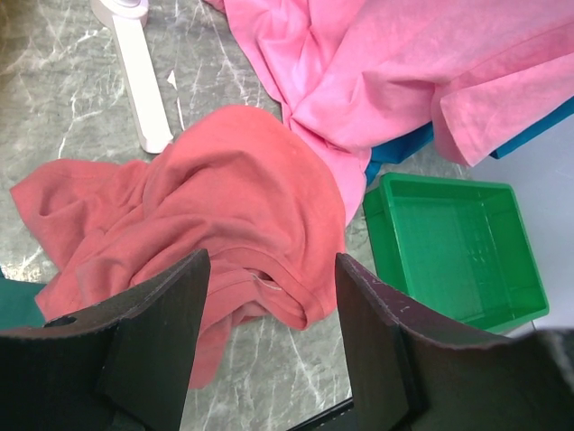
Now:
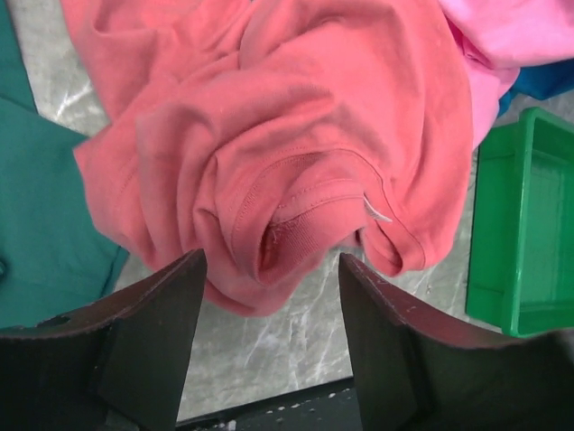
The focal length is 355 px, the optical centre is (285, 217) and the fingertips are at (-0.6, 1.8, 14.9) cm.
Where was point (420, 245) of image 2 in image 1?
[317, 299]
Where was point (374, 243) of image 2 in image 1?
[284, 307]
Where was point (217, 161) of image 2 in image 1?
[134, 283]
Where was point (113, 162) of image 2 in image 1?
[65, 299]
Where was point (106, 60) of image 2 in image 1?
[50, 231]
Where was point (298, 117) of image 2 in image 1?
[185, 241]
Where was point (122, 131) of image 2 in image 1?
[68, 277]
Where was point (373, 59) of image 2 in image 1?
[240, 181]
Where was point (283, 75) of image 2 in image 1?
[168, 218]
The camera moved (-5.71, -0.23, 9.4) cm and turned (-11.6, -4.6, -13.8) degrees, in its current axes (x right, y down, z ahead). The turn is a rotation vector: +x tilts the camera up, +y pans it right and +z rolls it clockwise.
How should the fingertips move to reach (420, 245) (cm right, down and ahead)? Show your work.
In image 1: (317, 299)
Lens distortion: small
Corrected for the turn = (317, 299) rotated by (11.6, 4.6, 13.8) degrees = (333, 235)
Disparity in x = 333 − 420 = -87 px
Pixels from centre = 333 − 285 = 48 px
Depth = (focal length × move right − pixels from centre × move ahead) / disparity = (355 × (-5.71) − 48 × 9.4) / (-87) = (-2027.05 − 451.2) / (-87) = -2478.25 / (-87) = 28.5 cm
Right of the camera = (x − centre x) × depth / focal length = (420 − 285) × 28.5 / 355 = 10.8 cm
Down from the camera = (y − centre y) × depth / focal length = (245 − 217) × 28.5 / 355 = 2.2 cm
Offset = (right, down, depth) − fingertips = (10.8, 2.2, 28.5) − (-0.6, 1.8, 14.9) = (11.4, 0.4, 13.6) cm
Is that point where the fingertips would close? no
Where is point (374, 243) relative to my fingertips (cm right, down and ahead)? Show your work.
In image 1: (284, 307)
Lens distortion: small
Corrected for the turn = (284, 307) rotated by (11.6, 4.6, 13.8) degrees = (300, 235)
Disparity in x = 300 − 374 = -74 px
Pixels from centre = 300 − 285 = 15 px
Depth = (focal length × move right − pixels from centre × move ahead) / disparity = (355 × (-5.71) − 15 × 9.4) / (-74) = (-2027.05 − 141) / (-74) = -2168.05 / (-74) = 29.3 cm
Right of the camera = (x − centre x) × depth / focal length = (374 − 285) × 29.3 / 355 = 7.3 cm
Down from the camera = (y − centre y) × depth / focal length = (243 − 217) × 29.3 / 355 = 2.1 cm
Offset = (right, down, depth) − fingertips = (7.3, 2.1, 29.3) − (-0.6, 1.8, 14.9) = (7.9, 0.3, 14.4) cm
Is that point where the fingertips would close? no
